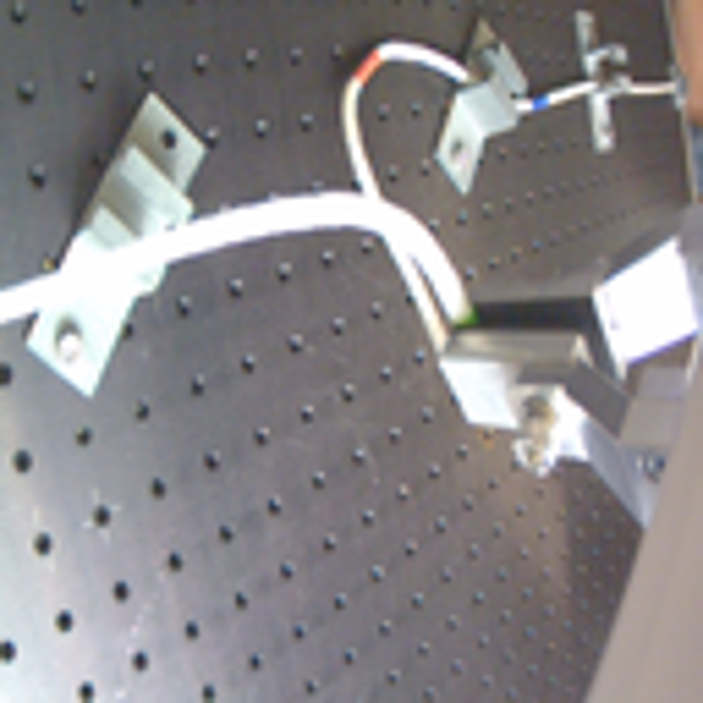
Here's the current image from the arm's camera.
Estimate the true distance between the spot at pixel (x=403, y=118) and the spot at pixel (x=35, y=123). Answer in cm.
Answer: 18.4
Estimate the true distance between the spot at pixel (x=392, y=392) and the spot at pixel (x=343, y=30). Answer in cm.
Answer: 14.0
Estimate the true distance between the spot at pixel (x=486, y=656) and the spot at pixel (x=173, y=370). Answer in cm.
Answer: 24.1
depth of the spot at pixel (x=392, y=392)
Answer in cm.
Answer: 29.1
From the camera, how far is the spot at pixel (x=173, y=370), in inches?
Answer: 8.7
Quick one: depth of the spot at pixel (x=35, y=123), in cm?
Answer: 18.6
